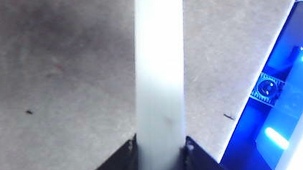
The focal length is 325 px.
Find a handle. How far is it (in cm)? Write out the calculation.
Position in the image: (158, 53)
Opposite edges: (135, 82), (183, 81)
Apparent span = sqrt((183 - 135)^2 + (82 - 81)^2) = 48 px
True span ≈ 1.7 cm
Distance from the camera = focal length * true span / apparent span = 325 * 1.7 / 48 = 11.5 cm
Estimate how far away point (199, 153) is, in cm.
11.3
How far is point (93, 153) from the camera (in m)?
0.259
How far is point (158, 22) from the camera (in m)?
0.117
